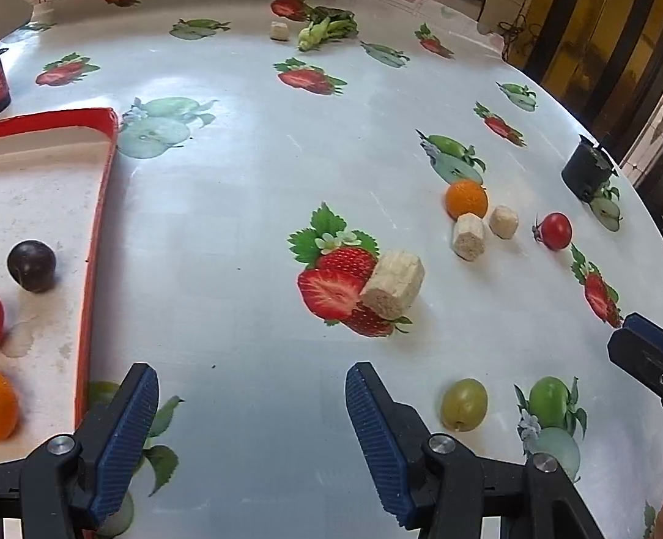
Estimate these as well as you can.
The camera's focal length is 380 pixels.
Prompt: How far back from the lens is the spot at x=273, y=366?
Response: The spot at x=273, y=366 sits about 7.0 inches away.

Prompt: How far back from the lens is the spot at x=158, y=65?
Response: The spot at x=158, y=65 sits about 12.8 inches away.

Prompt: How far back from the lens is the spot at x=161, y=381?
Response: The spot at x=161, y=381 sits about 6.1 inches away.

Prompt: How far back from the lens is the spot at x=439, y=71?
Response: The spot at x=439, y=71 sits about 20.1 inches away.

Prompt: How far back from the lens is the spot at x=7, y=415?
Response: The spot at x=7, y=415 sits about 4.1 inches away.

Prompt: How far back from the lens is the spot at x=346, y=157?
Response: The spot at x=346, y=157 sits about 11.6 inches away.

